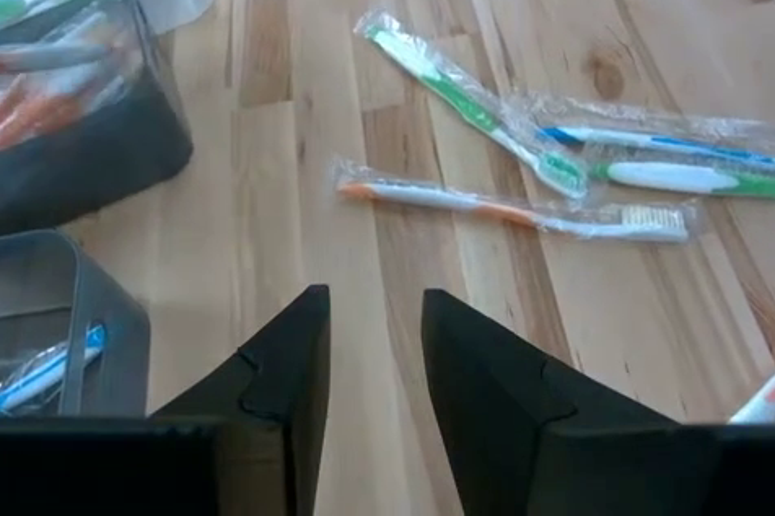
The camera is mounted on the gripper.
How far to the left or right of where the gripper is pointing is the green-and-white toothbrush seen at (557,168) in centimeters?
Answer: For the green-and-white toothbrush seen at (557,168): 11.7 centimeters right.
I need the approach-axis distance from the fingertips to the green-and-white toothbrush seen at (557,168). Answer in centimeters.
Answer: Something like 20.2 centimeters.
